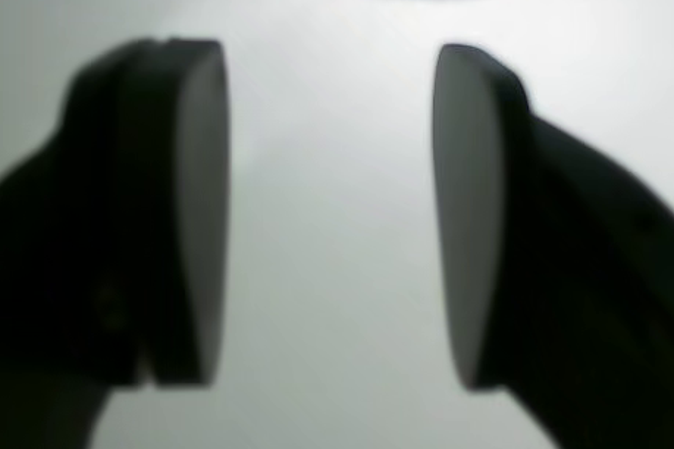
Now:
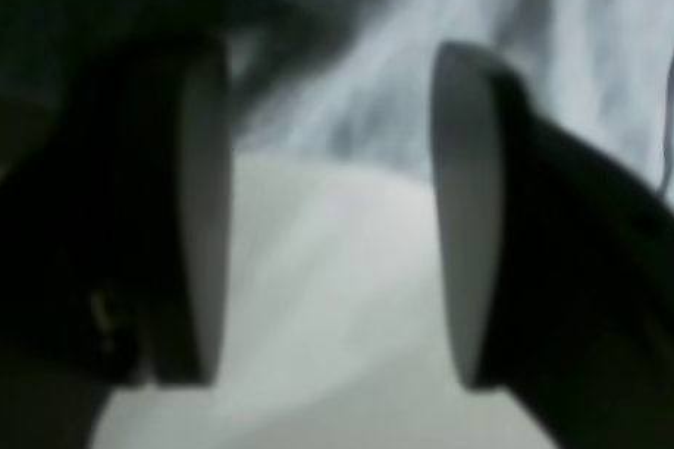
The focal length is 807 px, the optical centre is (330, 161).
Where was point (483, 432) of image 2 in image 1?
[420, 246]
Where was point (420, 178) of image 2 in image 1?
out of view
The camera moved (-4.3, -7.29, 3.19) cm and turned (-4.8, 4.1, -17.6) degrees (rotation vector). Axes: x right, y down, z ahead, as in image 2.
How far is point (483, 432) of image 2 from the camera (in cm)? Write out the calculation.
Same point in image 1: (420, 246)
Lens distortion: small
With the camera's turn undone = (420, 246) rotated by (4.8, -4.1, 17.6) degrees = (343, 193)
Parallax in y = 193 - 432 = -239 px
Pixels from centre = 193 - 161 = 32 px
Depth = (focal length × move down - pixels from centre × move ahead) / parallax = (807 × (-7.29) - 32 × 3.19) / (-239) = (-5883.03 - 102.08) / (-239) = -5985.11 / (-239) = 25.0 cm
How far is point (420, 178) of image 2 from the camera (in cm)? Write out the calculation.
Same point in image 1: out of view, so can't triangulate
Depth ≈ 16.1 cm
